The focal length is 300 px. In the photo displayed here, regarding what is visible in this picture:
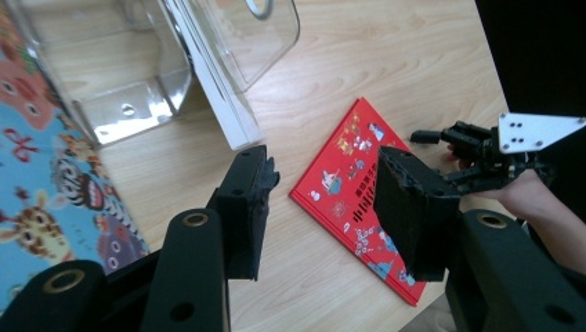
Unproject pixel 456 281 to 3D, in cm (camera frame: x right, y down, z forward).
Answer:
(3.9, 2.8, 7.1)

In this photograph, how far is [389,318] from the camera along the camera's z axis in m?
0.402

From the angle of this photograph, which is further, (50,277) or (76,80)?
(76,80)

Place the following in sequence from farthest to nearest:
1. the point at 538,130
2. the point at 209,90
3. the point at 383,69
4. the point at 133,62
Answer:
the point at 383,69, the point at 538,130, the point at 133,62, the point at 209,90

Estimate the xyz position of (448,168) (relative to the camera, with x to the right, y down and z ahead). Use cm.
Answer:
(25.5, 0.4, 49.1)

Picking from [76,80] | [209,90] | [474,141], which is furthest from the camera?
[474,141]

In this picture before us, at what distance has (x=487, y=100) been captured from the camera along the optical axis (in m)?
0.564

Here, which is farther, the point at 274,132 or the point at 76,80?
the point at 274,132

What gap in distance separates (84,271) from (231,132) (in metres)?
0.162

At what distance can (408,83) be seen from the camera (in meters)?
0.472

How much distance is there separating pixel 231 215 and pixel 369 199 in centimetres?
33.9

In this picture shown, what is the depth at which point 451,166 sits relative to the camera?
0.494 meters

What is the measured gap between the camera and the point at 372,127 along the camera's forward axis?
1.355ft

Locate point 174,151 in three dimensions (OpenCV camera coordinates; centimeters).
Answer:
(-12.0, -1.5, 30.5)

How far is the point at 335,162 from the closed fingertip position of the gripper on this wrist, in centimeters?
27.1

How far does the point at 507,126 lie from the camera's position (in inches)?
13.78

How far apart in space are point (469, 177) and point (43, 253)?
1.434 feet

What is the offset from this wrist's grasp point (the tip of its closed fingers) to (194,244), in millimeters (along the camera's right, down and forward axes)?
(-31, 15, -47)

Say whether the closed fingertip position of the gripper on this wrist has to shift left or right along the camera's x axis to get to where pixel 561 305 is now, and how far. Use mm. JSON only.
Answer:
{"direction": "right", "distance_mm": 32}

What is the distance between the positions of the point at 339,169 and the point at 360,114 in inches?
3.36

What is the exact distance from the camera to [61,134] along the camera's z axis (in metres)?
0.232

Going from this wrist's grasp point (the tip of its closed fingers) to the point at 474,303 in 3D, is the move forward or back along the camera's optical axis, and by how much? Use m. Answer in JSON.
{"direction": "back", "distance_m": 0.047}

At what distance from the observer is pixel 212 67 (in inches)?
8.27

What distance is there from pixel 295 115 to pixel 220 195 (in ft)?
0.995

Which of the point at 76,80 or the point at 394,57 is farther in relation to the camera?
the point at 394,57

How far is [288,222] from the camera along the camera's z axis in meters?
0.352
